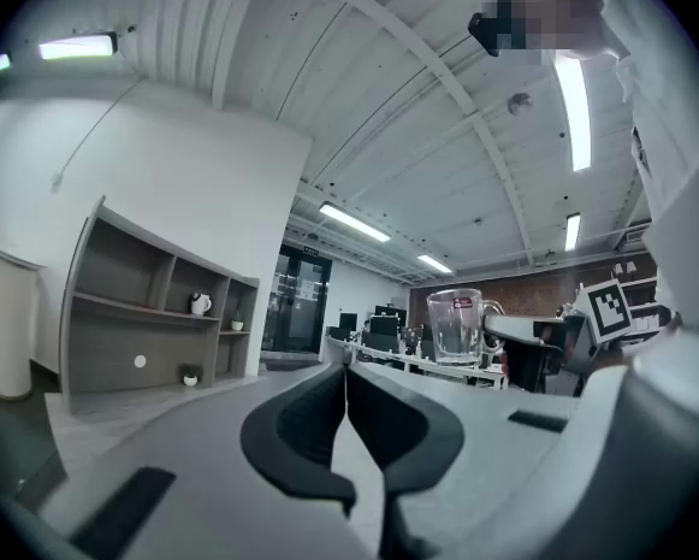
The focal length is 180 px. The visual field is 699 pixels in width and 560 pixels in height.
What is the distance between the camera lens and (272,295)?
12.344 ft

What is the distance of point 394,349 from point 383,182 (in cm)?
230.5

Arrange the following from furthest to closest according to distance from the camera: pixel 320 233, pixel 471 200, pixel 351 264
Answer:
pixel 351 264 > pixel 320 233 > pixel 471 200

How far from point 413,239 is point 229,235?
3228 millimetres

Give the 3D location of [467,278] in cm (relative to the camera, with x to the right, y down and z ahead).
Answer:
(313.9, -1.9, 434.1)

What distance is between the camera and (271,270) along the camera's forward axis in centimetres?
122.1

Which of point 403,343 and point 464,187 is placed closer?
point 464,187

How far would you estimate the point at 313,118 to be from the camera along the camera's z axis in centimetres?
134.8

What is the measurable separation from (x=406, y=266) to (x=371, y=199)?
2384 mm

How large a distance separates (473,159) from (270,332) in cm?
444.5

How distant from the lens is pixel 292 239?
3.674 metres

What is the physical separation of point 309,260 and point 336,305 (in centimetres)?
130.1

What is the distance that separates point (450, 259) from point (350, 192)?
3.112m

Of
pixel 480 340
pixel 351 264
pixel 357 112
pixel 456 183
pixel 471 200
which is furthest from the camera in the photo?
pixel 351 264

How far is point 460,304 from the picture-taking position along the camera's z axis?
22.0 centimetres

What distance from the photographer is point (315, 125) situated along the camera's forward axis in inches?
56.22

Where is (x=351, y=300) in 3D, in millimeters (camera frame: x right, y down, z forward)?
(65, 548, 4797)

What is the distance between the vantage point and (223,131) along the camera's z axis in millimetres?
1037

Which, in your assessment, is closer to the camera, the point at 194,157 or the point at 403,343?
the point at 194,157

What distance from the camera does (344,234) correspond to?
11.590ft

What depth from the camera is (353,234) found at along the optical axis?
3.532 meters

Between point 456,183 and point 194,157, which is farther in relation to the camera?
point 456,183

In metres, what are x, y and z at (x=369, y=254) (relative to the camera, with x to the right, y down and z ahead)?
(0.461, -0.570, 4.017)
